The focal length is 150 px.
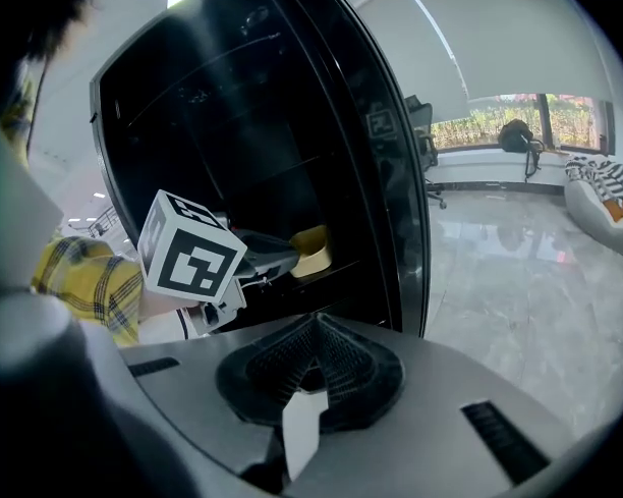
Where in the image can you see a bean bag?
[599, 206]

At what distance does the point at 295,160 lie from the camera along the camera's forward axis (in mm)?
388

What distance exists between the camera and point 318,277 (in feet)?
1.101

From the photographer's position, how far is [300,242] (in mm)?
422

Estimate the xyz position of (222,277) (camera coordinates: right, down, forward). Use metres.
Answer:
(-0.083, 0.027, 0.133)

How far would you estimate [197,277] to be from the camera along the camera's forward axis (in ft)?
0.391

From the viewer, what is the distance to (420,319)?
0.251 m

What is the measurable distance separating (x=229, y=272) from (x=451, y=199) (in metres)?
1.800

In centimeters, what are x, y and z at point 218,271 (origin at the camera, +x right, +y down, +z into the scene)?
(-8.5, 2.1, 12.9)

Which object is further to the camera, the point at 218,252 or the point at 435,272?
the point at 435,272

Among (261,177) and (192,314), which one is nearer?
(192,314)

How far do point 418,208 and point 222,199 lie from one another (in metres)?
0.469

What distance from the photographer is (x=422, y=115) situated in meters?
0.977

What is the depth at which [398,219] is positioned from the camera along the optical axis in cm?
16.4

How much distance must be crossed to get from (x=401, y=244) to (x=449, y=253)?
87.7cm

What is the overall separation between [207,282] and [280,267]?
118mm

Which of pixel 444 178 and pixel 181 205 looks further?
pixel 444 178

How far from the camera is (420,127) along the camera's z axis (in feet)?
3.506
